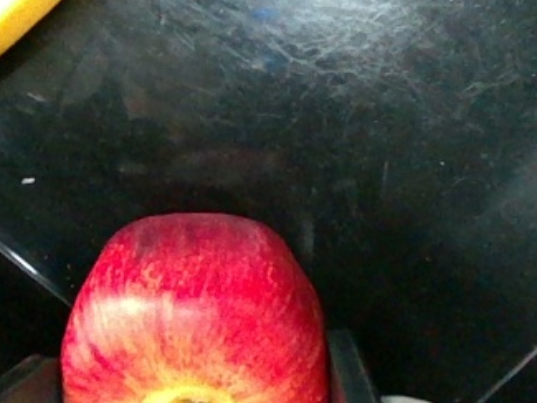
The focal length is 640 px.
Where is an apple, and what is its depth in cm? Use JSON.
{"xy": [195, 360], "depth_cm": 13.4}
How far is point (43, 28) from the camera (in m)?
0.19
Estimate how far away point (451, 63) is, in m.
0.18
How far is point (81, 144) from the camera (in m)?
0.19
